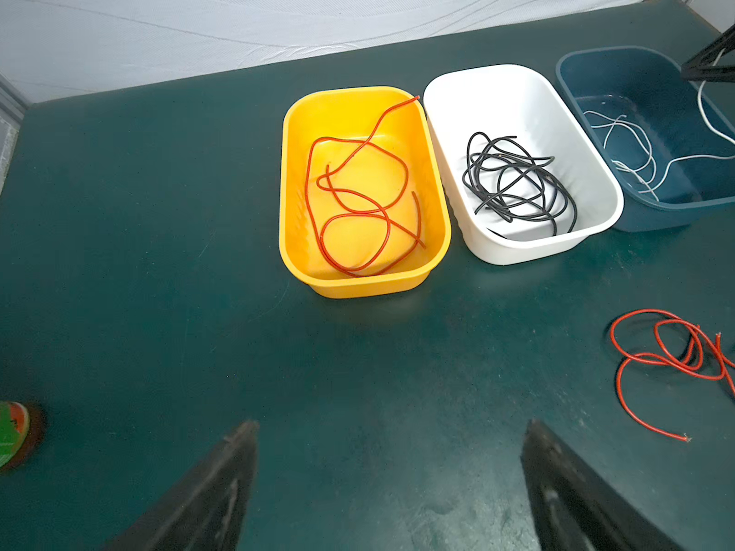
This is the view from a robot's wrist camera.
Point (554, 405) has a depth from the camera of 11.1 in.
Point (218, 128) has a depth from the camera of 17.9 in.
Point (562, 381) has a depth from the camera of 11.4 in.
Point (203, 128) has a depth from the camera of 18.0 in.
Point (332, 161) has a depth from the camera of 16.2 in.
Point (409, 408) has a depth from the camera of 11.5 in.
